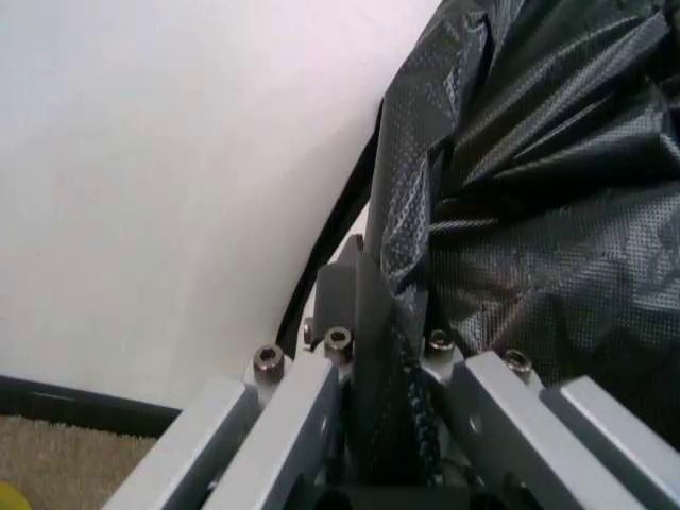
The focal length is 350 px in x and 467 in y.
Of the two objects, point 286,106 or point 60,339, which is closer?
point 286,106

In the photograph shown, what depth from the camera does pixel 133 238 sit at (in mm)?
323

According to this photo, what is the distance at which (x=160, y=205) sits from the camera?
12.31 inches

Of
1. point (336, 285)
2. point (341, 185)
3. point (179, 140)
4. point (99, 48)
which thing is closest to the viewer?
point (336, 285)

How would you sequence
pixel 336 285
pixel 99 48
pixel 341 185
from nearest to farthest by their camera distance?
pixel 336 285 → pixel 99 48 → pixel 341 185

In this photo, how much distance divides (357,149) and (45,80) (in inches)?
9.64

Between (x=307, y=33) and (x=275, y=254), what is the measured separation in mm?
170

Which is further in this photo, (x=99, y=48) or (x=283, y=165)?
(x=283, y=165)

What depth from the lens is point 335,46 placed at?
0.914 ft

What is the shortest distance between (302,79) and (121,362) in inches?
12.88

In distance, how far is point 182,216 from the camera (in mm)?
323

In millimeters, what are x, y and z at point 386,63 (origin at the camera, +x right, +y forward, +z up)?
(40, 295, 124)

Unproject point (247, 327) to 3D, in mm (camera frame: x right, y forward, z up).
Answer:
(-112, 418, -65)

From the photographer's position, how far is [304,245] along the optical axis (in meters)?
0.374

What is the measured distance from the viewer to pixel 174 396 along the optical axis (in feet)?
1.492

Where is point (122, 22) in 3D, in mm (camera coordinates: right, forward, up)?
(-152, 239, 123)

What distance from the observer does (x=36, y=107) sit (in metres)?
0.252

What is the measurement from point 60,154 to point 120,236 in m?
0.069

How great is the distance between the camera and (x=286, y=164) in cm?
32.0

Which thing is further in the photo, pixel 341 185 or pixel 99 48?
pixel 341 185

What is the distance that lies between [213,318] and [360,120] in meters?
0.236

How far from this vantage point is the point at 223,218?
0.334m

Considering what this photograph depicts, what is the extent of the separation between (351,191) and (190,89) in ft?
0.513
